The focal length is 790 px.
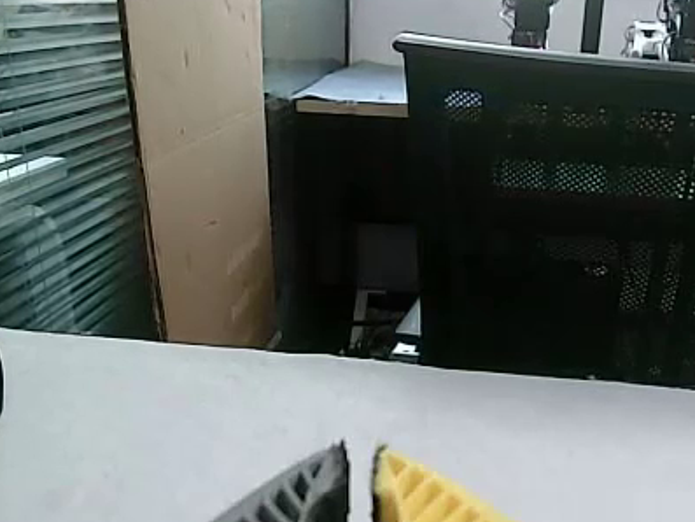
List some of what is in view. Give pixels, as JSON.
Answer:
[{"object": "black chair", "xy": [690, 211]}]

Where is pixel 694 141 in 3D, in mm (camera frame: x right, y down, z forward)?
(283, -98, 635)

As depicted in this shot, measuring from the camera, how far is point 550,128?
0.655 m

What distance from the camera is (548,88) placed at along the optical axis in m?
0.647

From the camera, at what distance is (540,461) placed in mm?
418

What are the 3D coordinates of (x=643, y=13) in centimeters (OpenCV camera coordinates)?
(64.7, -54.1, 172.0)

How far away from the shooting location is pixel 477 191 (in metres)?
0.696

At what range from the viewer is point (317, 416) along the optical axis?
1.502 feet

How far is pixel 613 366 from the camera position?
735 mm

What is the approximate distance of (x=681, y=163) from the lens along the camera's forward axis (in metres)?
0.647

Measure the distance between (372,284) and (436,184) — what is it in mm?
1062

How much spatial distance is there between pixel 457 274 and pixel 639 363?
0.193m

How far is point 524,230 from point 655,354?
17.4 cm

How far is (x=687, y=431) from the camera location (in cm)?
44.6

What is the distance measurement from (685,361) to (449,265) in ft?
0.783
